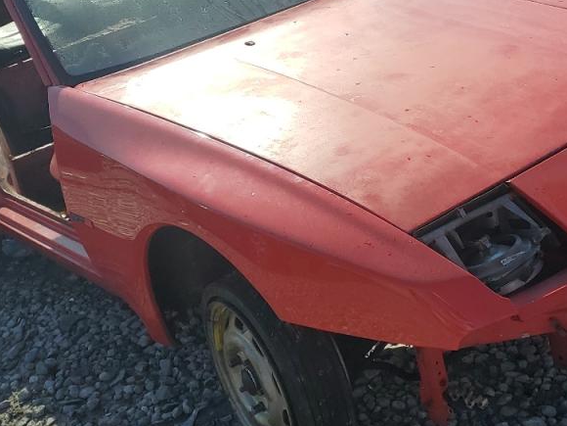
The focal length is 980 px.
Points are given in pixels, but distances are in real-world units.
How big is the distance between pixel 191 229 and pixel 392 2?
1.39m

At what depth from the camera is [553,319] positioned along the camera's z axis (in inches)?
91.0

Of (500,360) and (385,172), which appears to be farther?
(500,360)

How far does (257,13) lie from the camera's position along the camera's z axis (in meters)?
3.64

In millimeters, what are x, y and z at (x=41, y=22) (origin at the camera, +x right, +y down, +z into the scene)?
(-860, -681, 3500)

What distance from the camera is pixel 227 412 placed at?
10.9 feet

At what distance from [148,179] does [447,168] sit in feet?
2.94

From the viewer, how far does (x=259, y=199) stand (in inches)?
97.9

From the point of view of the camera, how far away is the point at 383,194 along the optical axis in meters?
2.37

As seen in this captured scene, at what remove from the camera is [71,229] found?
3586 millimetres

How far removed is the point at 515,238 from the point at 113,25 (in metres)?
1.80

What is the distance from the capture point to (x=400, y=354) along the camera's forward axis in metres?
2.91

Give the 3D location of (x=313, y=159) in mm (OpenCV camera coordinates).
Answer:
(78, -141, 2541)

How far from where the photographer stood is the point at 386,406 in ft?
10.2

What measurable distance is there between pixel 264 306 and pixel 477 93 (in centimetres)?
85

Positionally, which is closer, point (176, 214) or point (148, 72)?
point (176, 214)

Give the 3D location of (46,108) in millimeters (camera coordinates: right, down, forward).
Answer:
(-1077, -480, 4503)

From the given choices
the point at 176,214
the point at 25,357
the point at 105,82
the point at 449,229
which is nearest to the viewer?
the point at 449,229

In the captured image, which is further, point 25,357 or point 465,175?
point 25,357

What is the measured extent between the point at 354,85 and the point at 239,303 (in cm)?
74

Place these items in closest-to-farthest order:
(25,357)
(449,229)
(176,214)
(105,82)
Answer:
(449,229), (176,214), (105,82), (25,357)

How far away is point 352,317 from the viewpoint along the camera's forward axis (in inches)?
91.0

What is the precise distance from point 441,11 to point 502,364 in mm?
1242
